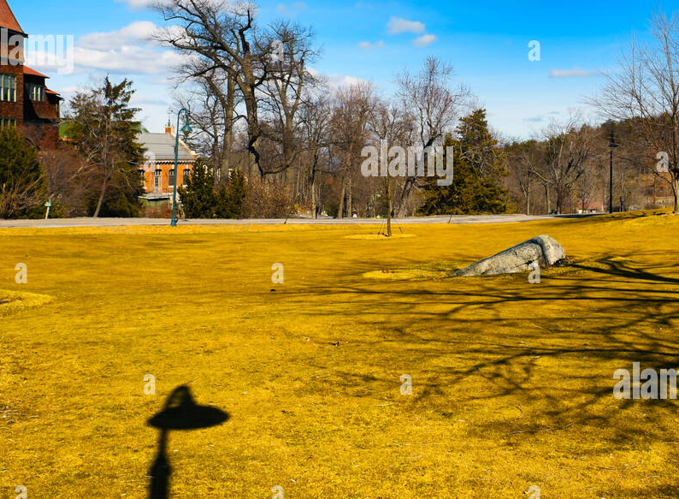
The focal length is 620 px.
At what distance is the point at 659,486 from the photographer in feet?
14.0

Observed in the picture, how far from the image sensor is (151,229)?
3225 centimetres

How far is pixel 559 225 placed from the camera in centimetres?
3662

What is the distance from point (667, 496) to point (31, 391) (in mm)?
5996

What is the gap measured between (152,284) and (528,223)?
28.4 meters

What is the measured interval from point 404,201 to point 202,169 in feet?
76.5

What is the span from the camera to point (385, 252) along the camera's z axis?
2352 cm

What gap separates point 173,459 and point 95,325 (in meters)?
5.42

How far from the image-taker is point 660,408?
5705 mm

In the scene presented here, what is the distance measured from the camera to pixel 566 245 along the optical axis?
25.0 meters

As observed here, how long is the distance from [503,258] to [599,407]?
10.1 metres

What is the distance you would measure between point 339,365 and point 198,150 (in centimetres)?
6672

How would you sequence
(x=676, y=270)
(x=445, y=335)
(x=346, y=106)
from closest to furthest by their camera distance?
(x=445, y=335) → (x=676, y=270) → (x=346, y=106)

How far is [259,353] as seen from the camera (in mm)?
8192

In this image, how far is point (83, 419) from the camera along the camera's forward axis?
6038 millimetres

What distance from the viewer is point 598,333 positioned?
861 centimetres

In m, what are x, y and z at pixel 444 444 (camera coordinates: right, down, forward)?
(0.88, 1.60, 5.19)

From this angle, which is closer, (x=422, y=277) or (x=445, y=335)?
(x=445, y=335)

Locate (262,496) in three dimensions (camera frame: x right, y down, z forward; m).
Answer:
(-0.50, 1.67, 4.47)

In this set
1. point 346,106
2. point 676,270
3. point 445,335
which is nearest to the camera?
point 445,335

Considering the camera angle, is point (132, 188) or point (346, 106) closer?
point (132, 188)

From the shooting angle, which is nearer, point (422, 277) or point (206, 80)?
point (422, 277)

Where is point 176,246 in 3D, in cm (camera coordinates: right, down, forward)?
(-644, -20, 2589)
